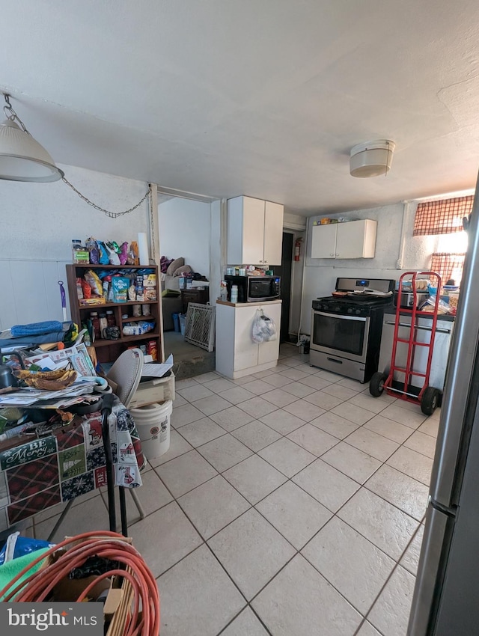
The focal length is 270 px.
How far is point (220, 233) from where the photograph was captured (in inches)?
136

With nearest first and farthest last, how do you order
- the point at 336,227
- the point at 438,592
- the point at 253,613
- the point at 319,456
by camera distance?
the point at 438,592, the point at 253,613, the point at 319,456, the point at 336,227

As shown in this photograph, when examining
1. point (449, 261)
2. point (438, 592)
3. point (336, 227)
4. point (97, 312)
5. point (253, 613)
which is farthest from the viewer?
point (336, 227)

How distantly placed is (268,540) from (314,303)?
2806 mm

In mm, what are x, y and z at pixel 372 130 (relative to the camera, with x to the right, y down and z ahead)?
(816, -1151, 1647)

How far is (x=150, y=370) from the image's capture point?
1927mm

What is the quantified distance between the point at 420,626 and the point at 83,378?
137 centimetres

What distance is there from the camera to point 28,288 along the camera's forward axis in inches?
88.0

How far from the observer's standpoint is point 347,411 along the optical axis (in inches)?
102

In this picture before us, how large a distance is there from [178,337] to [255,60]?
3592 mm

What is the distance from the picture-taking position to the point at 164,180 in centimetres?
272

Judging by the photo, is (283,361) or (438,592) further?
(283,361)

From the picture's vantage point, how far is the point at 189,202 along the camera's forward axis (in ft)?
15.6

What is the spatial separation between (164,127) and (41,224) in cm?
139

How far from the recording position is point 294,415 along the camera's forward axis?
249 centimetres

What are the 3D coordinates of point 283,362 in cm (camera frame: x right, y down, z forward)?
(64, 65, 392)

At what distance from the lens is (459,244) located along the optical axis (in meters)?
2.94

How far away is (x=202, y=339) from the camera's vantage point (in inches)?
148

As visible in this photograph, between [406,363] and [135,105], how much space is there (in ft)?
10.5

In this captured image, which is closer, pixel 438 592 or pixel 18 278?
pixel 438 592

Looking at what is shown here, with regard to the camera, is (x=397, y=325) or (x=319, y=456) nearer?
(x=319, y=456)

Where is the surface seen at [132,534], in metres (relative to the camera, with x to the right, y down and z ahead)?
(-0.55, 1.11, 1.37)

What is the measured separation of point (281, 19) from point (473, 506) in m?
1.50
